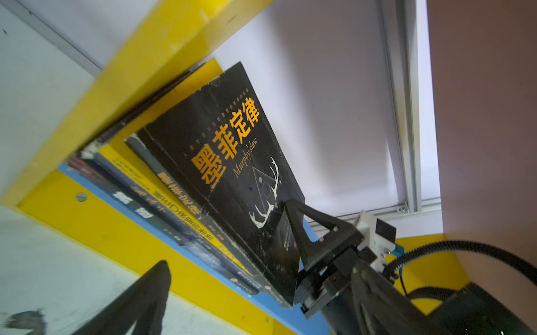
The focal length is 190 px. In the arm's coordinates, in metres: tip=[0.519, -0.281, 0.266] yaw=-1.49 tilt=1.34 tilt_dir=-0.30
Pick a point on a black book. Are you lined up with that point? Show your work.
Black book: pixel (232, 174)
Where the gripper would land if lowered straight down: (63, 300)
Gap right in the picture ≈ 0.013 m
Gap up in the picture ≈ 0.079 m
Picture right, in the arm's axes = (cos(yaw), sin(yaw)) = (cos(-1.49), sin(-1.49)) = (0.081, -0.997)
Picture up, in the arm's axes = (-sin(yaw), cos(yaw)) = (0.997, 0.081)
Move = gap right × picture right + gap up × picture up = 0.013 × (0.081, -0.997) + 0.079 × (0.997, 0.081) = (0.080, -0.007) m
New position = tip + move = (0.519, -0.281) + (0.080, -0.007) = (0.599, -0.288) m
Distance to move = √(0.080² + (-0.007)²) = 0.080 m
Lined up (within 0.02 m)? 0.080 ≥ 0.02, so no
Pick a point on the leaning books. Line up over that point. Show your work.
Leaning books: pixel (174, 208)
Where the gripper would land if lowered straight down: (63, 300)
Gap right in the picture ≈ -0.016 m, ignoring height (the point only appears right of the landing spot because of the viewpoint)
Gap up in the picture ≈ 0.043 m
Picture right, in the arm's axes = (cos(yaw), sin(yaw)) = (cos(-1.49), sin(-1.49)) = (0.081, -0.997)
Picture up, in the arm's axes = (-sin(yaw), cos(yaw)) = (0.997, 0.081)
Move = gap right × picture right + gap up × picture up = -0.016 × (0.081, -0.997) + 0.043 × (0.997, 0.081) = (0.042, 0.019) m
New position = tip + move = (0.519, -0.281) + (0.042, 0.019) = (0.561, -0.262) m
Distance to move = √(0.042² + 0.019²) = 0.046 m
Lined up to begin with (within 0.02 m)? 0.046 ≥ 0.02, so no
